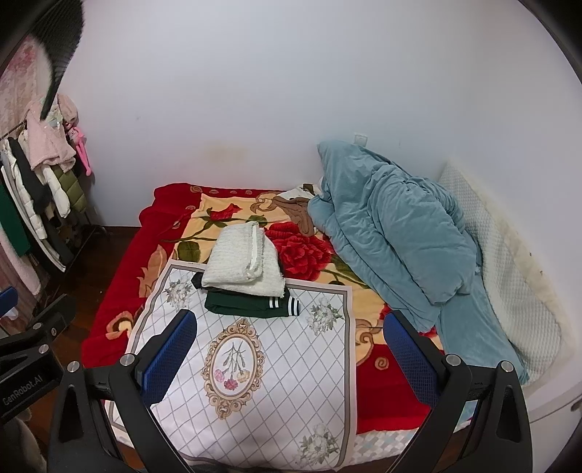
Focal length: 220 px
> Could you estimate how far pixel 264,436 is from the camera in mm? Tell me briefly.
536 mm, roughly.
> Estimate the camera's range to the crumpled blue quilt at 393,233. (in mm) Tell me briefly.
Close to 964 mm.
> Need depth of pixel 361,414 from the camera. (in mm) Tell me briefly.
Depth: 610 mm.
> Where along the depth axis is the folded white knit garment at 243,260, counting from the camera in mm? Tell me briefly.
I'd say 885 mm.
> Where along the depth axis is the folded dark green garment at 251,305, counting from the camera in mm? Tell me briefly.
Depth: 864 mm.
> Calculate the distance from the folded dark green garment at 251,305 to the folded white knit garment at 243,260. (in mm) Tell me briefly.
Around 184 mm, point to point.
> Depth estimate for the white diamond-patterned cloth at 254,381, please. (in mm) Tell me briefly.
Somewhere near 691 mm.
